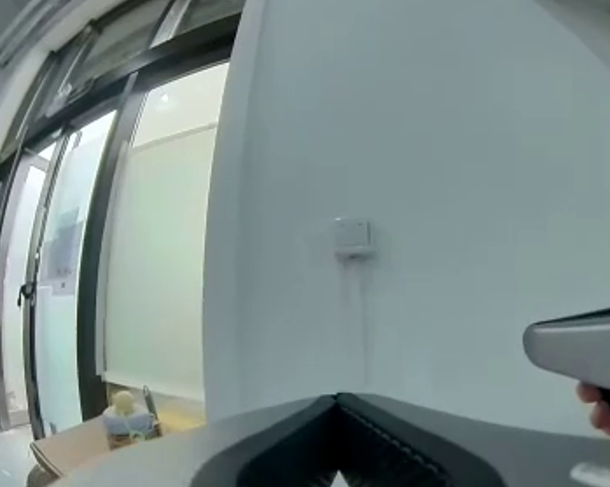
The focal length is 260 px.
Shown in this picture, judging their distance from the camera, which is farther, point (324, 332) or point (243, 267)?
point (243, 267)

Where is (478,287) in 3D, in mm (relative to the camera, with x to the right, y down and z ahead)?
(374, 90, 495)

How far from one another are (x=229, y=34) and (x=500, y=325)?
1.76m

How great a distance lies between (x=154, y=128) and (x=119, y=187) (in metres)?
0.39

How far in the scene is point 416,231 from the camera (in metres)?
0.56

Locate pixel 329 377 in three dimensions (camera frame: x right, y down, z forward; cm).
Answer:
(5.0, 29.2, 52.3)

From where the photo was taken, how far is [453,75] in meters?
0.63

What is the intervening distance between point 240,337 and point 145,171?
115.5cm

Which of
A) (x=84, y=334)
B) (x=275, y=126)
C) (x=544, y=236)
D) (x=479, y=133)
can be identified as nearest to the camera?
(x=544, y=236)

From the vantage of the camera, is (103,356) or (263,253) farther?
(103,356)

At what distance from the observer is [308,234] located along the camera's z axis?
61.6 cm

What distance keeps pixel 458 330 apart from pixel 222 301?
53.8cm

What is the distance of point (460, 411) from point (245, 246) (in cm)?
62.0

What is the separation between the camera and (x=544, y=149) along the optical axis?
0.52m

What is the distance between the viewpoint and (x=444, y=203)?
1.827ft

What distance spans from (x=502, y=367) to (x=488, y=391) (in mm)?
61

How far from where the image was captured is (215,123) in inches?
48.10

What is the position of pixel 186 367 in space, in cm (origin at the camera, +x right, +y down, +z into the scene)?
(-50.3, 50.6, 98.2)

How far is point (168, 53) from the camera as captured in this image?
4.455ft

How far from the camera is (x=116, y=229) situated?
1264 millimetres

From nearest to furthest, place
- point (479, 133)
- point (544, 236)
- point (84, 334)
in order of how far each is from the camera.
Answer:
point (544, 236), point (479, 133), point (84, 334)

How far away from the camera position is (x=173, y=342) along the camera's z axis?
1.02m

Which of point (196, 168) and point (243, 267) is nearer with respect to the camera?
point (243, 267)
